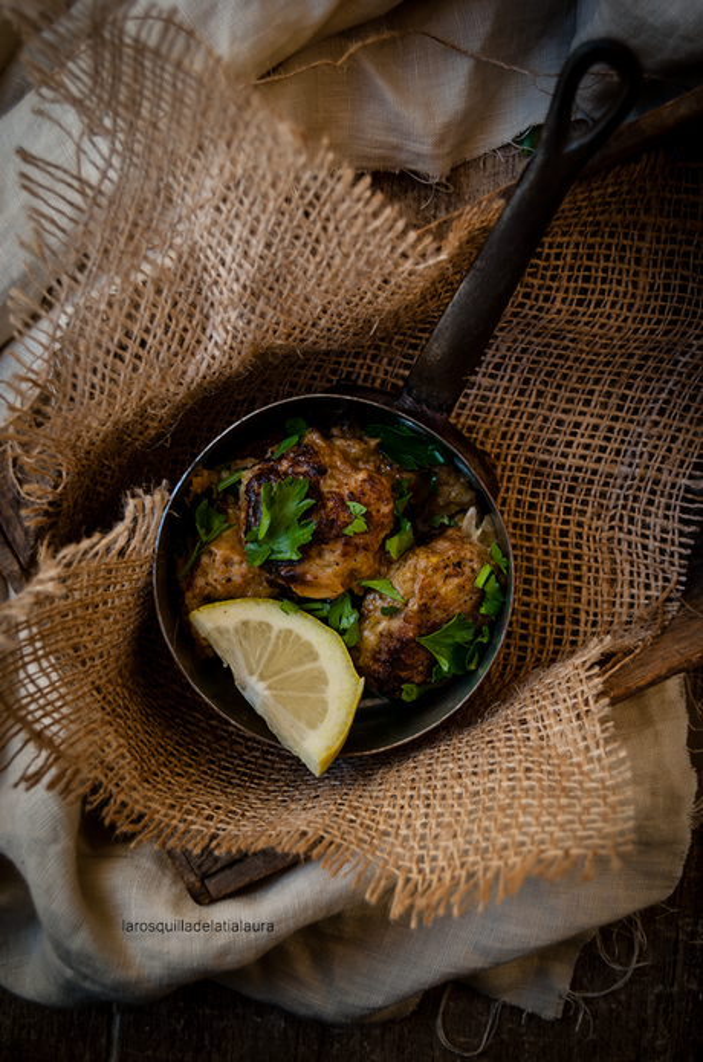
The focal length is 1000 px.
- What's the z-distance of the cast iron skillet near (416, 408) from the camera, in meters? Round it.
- Approximately 0.32m.
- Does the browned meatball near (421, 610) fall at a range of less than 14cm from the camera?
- no
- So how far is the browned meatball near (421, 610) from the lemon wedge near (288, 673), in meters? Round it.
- Around 0.05m, point to point.
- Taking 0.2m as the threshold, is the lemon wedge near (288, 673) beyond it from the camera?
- yes
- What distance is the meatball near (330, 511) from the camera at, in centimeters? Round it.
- Its depth is about 32cm.
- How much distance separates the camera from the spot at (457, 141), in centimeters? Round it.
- Roughly 35cm.
